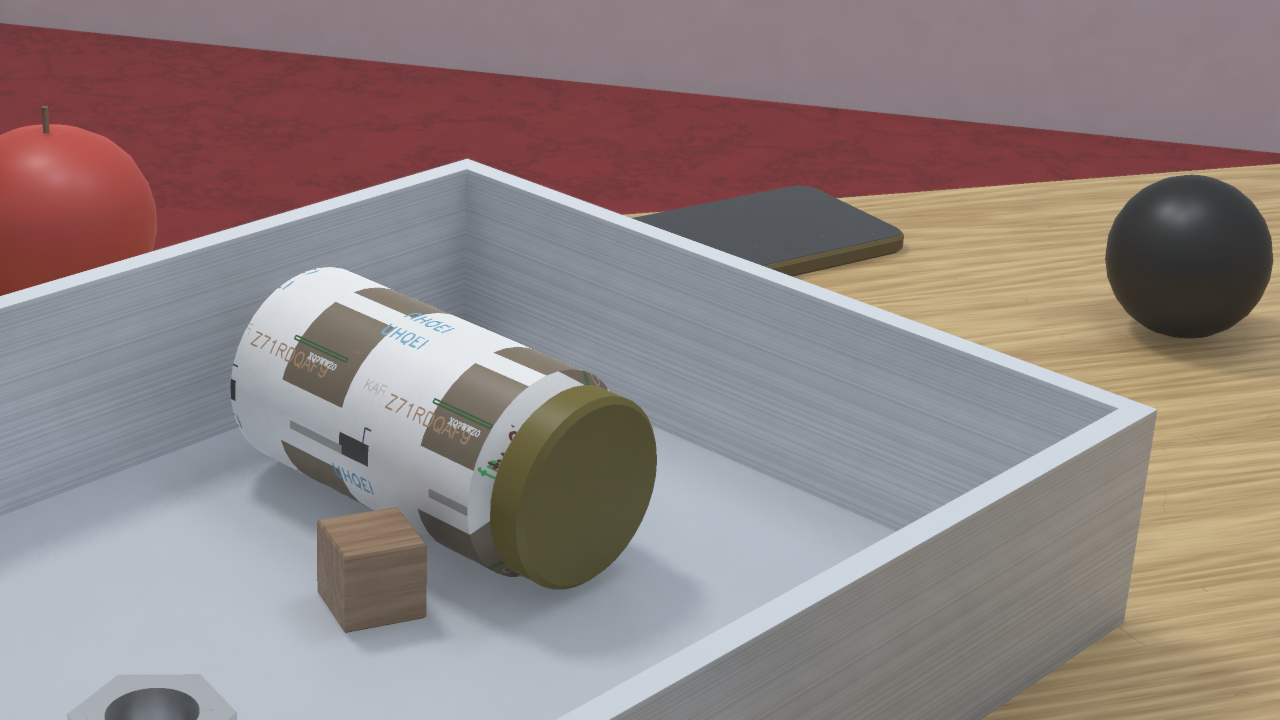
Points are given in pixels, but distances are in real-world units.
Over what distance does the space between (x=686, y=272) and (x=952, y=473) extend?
122mm

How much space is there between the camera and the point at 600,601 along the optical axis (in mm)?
713

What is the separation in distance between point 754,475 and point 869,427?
0.181 ft

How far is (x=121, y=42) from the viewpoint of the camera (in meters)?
4.495

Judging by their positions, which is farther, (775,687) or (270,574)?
(270,574)

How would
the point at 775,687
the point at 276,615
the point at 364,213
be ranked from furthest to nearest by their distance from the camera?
the point at 364,213
the point at 276,615
the point at 775,687

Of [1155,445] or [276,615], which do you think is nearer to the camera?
[276,615]

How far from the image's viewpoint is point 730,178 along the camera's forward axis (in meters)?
3.942

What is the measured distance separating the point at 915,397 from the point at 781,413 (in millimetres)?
59

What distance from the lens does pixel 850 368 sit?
2.493ft

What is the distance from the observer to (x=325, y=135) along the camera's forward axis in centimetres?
404.3

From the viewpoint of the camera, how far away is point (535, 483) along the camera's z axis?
680 millimetres

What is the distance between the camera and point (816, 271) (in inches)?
38.84

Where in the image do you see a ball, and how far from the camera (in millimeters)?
(1189, 256), 899 millimeters

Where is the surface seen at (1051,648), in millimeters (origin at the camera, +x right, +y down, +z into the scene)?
(124, 87, 689)

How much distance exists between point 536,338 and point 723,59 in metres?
3.532

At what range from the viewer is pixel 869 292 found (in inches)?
38.09

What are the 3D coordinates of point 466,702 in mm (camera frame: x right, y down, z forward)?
(-50, 99, 657)
